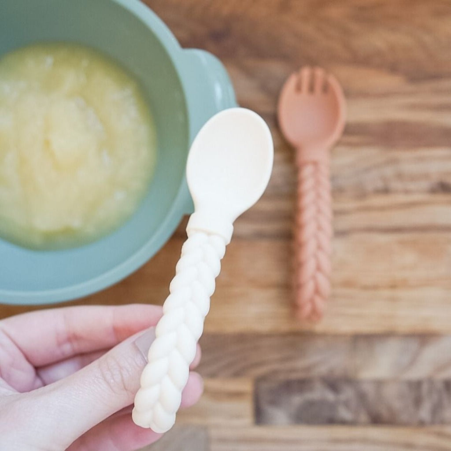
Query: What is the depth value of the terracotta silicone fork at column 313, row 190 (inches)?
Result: 15.0 in
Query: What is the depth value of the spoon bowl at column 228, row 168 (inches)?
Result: 12.0 in
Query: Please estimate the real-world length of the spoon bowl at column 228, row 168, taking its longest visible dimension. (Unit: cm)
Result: 4.9 cm
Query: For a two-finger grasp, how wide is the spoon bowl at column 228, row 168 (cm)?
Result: 3.2 cm
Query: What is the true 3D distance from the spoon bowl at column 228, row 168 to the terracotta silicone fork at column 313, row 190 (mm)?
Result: 87 mm
